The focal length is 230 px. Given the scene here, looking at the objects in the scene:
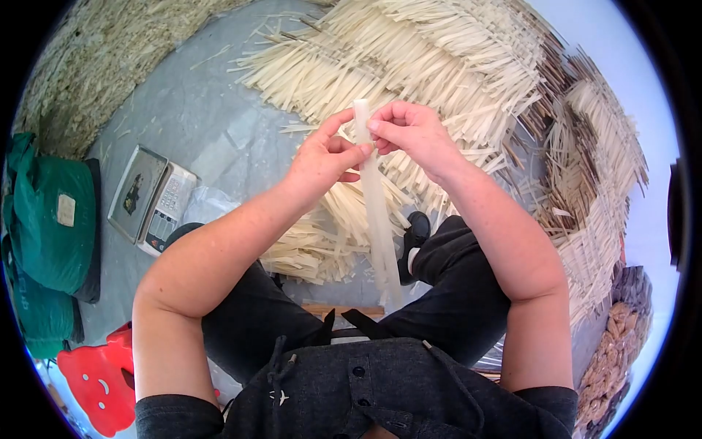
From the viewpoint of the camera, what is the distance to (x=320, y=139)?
0.834 ft

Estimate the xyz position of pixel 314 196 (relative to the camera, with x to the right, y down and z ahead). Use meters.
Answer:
(-0.031, -0.021, 0.242)

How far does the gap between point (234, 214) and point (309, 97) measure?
68.1cm

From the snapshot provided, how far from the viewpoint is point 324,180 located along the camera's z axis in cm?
23.8

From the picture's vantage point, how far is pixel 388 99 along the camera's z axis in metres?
0.77

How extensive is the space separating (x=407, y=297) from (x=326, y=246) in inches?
13.21

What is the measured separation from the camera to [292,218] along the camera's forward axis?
0.25 meters

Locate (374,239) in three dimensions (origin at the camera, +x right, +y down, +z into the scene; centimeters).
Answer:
(4.1, 3.3, 30.3)

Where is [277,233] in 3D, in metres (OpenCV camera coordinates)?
(-0.074, 0.019, 0.242)

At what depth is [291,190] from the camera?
23.3 centimetres

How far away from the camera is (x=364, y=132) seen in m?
0.28

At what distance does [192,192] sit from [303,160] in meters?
0.55

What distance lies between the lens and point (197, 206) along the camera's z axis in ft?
1.94

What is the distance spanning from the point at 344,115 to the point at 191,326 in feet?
1.04

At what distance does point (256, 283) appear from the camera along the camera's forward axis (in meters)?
0.33

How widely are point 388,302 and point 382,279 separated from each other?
1.467 feet

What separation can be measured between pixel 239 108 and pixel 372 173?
74.9cm

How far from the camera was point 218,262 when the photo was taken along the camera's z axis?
19.9cm
